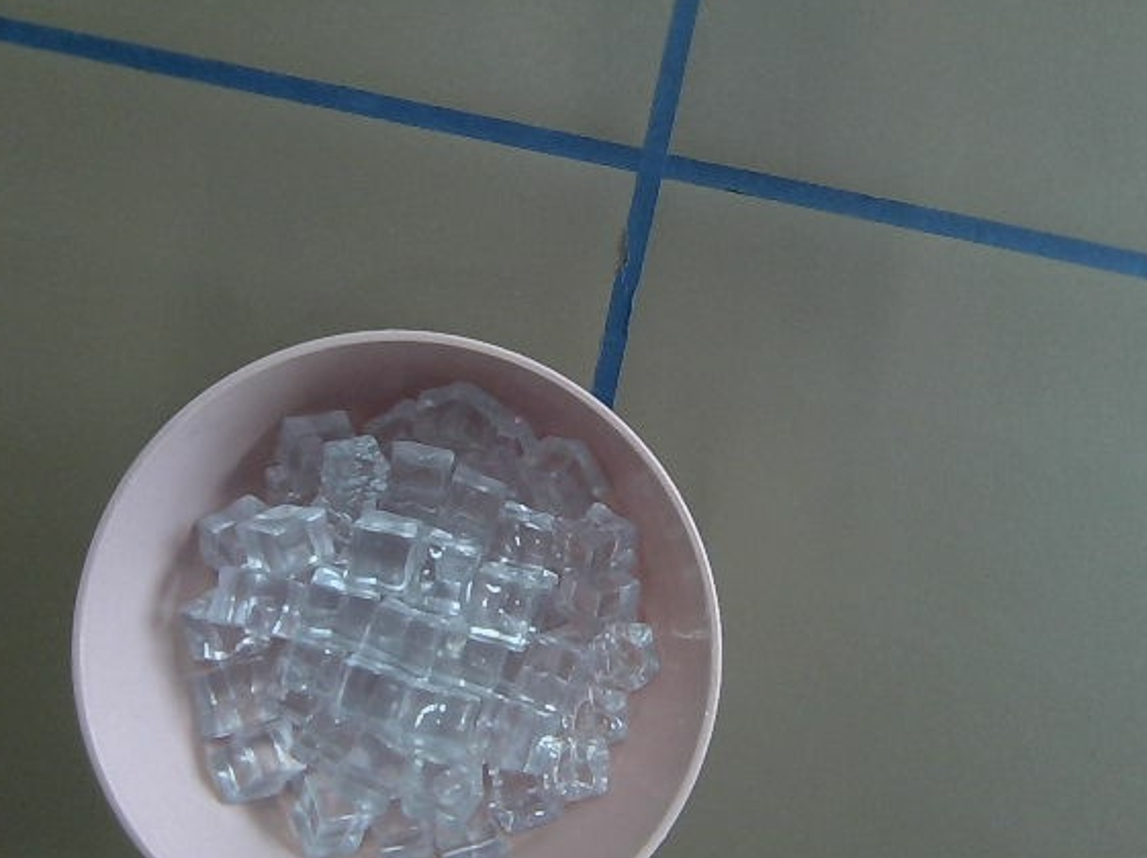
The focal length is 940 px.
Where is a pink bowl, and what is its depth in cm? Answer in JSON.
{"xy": [225, 856], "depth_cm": 31.9}
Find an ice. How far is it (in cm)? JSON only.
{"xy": [252, 765], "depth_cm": 34.1}
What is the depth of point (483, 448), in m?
0.346
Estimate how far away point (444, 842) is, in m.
0.343
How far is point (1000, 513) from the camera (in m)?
0.392
